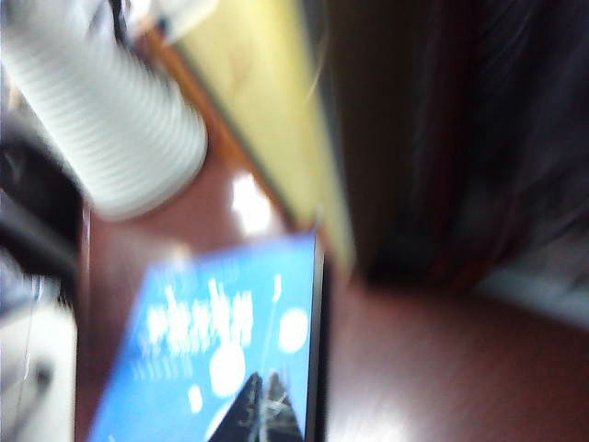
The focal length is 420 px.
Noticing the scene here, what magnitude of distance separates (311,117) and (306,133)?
0.048 feet

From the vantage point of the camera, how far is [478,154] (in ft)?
0.708

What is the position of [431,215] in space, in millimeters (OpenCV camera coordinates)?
(87, -3, 276)

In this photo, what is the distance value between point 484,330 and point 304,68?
8.34 inches

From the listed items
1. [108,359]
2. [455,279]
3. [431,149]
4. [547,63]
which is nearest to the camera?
[547,63]

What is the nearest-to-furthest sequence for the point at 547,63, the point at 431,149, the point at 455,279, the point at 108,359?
the point at 547,63 → the point at 431,149 → the point at 455,279 → the point at 108,359

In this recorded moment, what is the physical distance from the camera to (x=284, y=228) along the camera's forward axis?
0.402m

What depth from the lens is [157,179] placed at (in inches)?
19.16

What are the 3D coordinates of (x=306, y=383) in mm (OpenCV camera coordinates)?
(4, 113, 289)

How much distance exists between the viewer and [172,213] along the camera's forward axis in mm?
487

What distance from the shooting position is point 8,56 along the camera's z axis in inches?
15.54

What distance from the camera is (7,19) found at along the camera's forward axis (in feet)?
1.243

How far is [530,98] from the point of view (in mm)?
175

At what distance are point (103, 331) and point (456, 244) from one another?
0.334 metres

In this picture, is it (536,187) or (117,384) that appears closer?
(536,187)

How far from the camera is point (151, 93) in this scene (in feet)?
1.627

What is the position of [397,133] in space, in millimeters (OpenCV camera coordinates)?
(55, -49, 238)

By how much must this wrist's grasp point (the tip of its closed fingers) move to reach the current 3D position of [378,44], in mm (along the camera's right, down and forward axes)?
(43, -112, 83)

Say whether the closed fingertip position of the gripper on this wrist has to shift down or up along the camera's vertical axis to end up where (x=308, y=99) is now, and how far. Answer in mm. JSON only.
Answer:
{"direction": "up", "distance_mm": 86}

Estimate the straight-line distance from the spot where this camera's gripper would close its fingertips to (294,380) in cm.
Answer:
21.2

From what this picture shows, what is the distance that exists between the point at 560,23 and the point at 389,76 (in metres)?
0.069

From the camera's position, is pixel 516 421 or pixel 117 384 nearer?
pixel 516 421

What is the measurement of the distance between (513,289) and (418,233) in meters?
0.074

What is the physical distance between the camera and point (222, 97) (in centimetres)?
28.7

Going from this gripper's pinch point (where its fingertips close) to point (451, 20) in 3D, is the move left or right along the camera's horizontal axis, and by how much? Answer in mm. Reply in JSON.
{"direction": "right", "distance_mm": 71}

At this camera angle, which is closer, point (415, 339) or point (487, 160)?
point (487, 160)

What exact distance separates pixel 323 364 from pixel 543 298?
0.500 ft
